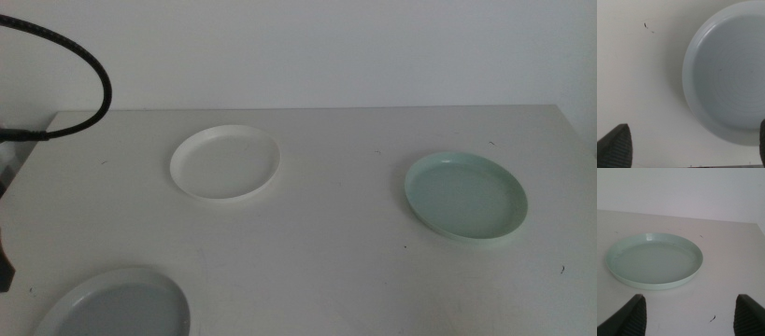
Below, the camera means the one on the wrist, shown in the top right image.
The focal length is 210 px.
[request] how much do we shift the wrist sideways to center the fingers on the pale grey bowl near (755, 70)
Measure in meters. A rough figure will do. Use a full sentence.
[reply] The off-center distance of the pale grey bowl near (755, 70) from the gripper centerline is 0.08 m right.
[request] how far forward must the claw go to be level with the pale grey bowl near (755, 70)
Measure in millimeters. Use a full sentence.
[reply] To be level with the pale grey bowl near (755, 70), the gripper must still advance 158 mm.
